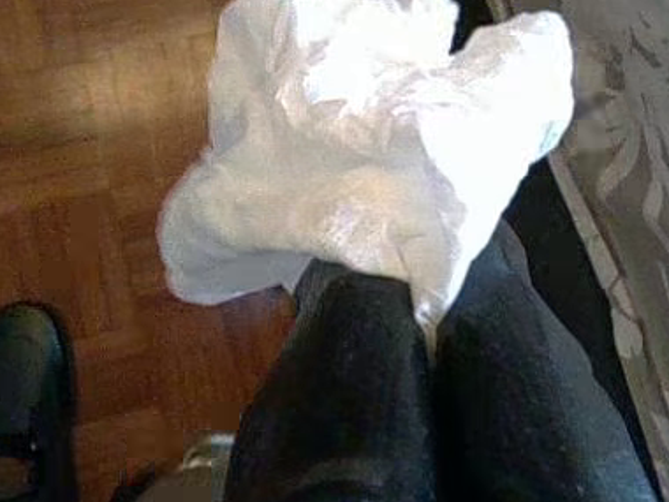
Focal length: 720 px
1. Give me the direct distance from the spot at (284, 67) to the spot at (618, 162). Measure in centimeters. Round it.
31
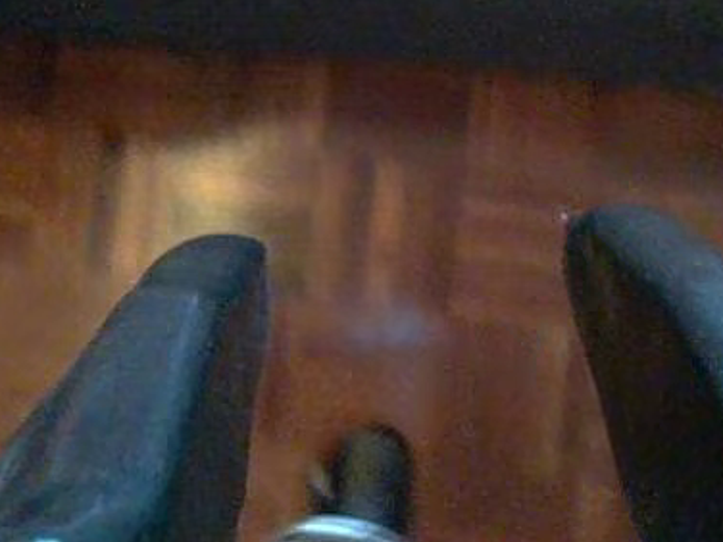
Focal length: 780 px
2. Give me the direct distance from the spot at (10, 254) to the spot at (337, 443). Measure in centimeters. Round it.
34
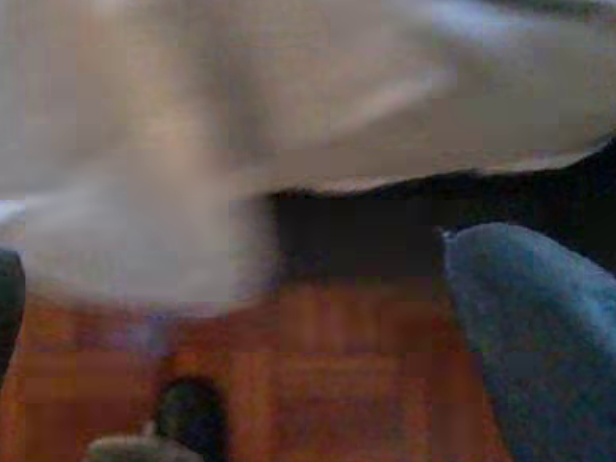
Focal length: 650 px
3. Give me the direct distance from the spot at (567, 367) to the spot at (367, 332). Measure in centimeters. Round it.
61
